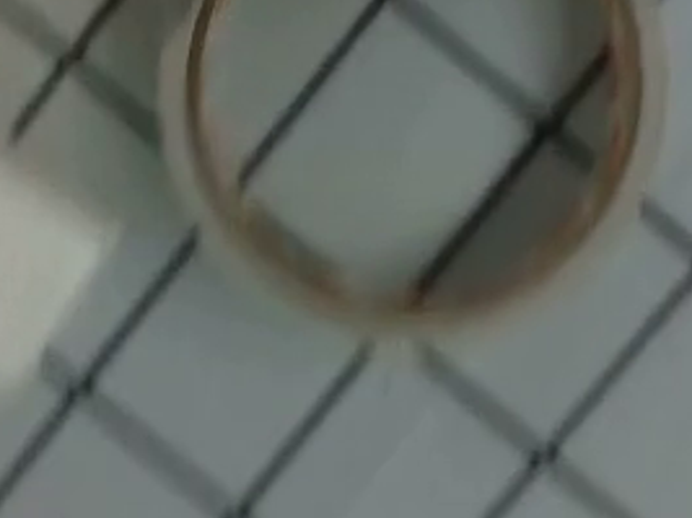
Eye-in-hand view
Distance of the point at column 478, row 73 from the lens, in mm? Just the number.
306
Distance of the point at column 511, row 60 from the lens, in mm? Just the number.
305
Distance of the point at column 79, row 60 from the lens, in mm? Just the number.
308
Distance of the point at column 682, row 350 from the lens, in mm? Just the number.
310
Distance of the point at column 47, row 511 from the lens, in mm? Just the number.
316
